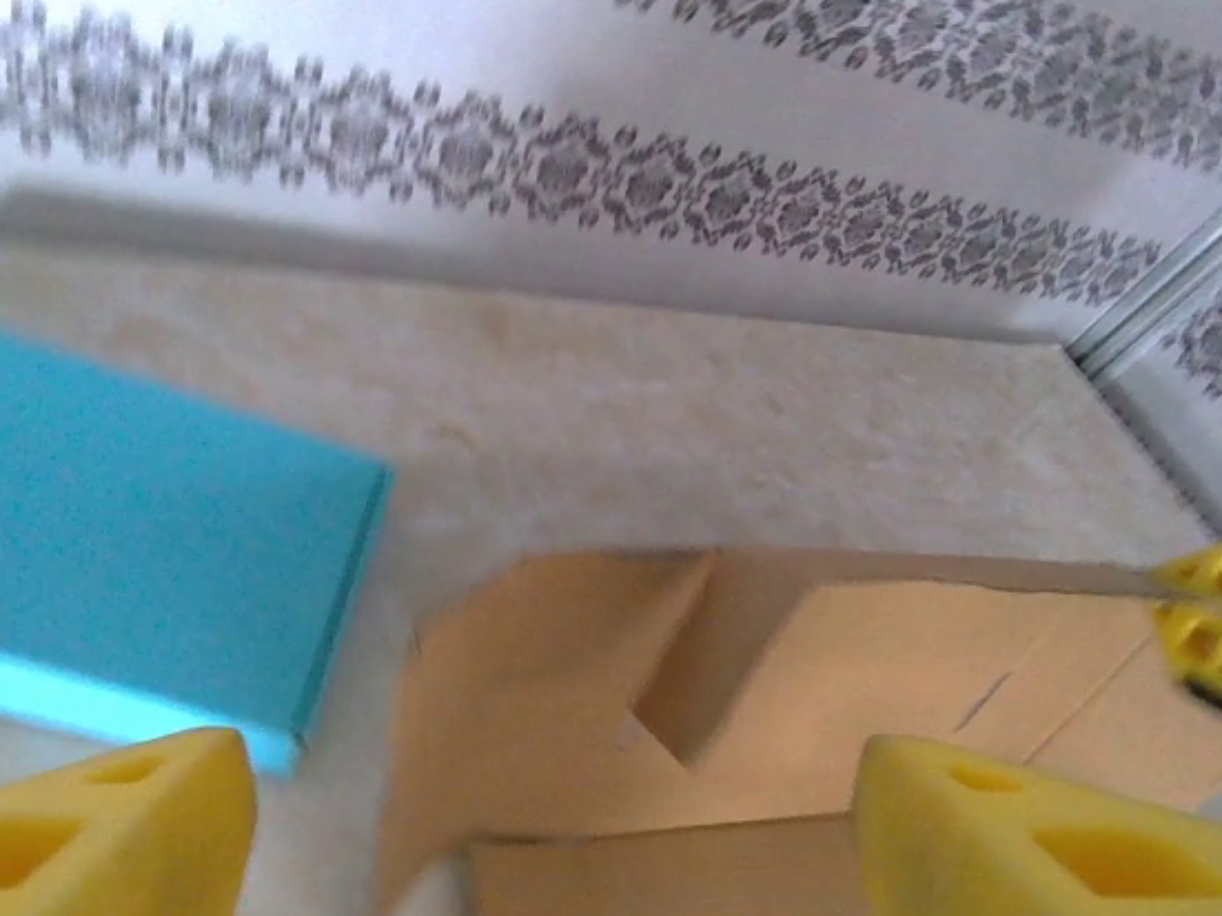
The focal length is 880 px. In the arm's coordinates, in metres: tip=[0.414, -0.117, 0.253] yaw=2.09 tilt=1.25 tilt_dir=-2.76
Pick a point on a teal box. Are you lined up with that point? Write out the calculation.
Teal box: at (105, 555)
Where the gripper would land if lowered vertically: below the picture
Error right in the picture ≈ -0.089 m
Error up in the picture ≈ 0.146 m
Picture right, in the arm's axes = (cos(yaw), sin(yaw)) = (cos(2.09), sin(2.09)) = (-0.496, 0.868)
Picture up, in the arm's axes = (-sin(yaw), cos(yaw)) = (-0.868, -0.496)
Move = error right × picture right + error up × picture up = -0.089 × (-0.496, 0.868) + 0.146 × (-0.868, -0.496) = (-0.083, -0.150) m
Target = tip + move = (0.414, -0.117) + (-0.083, -0.150) = (0.331, -0.267) m
Length of the move = √((-0.083)² + (-0.150)²) = 0.171 m
Lined up (within 0.02 m)? 0.171 ≥ 0.02, so no
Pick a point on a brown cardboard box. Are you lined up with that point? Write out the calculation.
Brown cardboard box: at (597, 695)
Where the gripper would land if lowered vertically: below the picture
Error right in the picture ≈ 0.071 m
Error up in the picture ≈ 0.094 m
Picture right, in the arm's axes = (cos(yaw), sin(yaw)) = (cos(2.09), sin(2.09)) = (-0.496, 0.868)
Picture up, in the arm's axes = (-sin(yaw), cos(yaw)) = (-0.868, -0.496)
Move = error right × picture right + error up × picture up = 0.071 × (-0.496, 0.868) + 0.094 × (-0.868, -0.496) = (-0.117, 0.015) m
Target = tip + move = (0.414, -0.117) + (-0.117, 0.015) = (0.297, -0.102) m
Length of the move = √((-0.117)² + 0.015²) = 0.118 m
Lined up (within 0.02 m)? 0.118 ≥ 0.02, so no
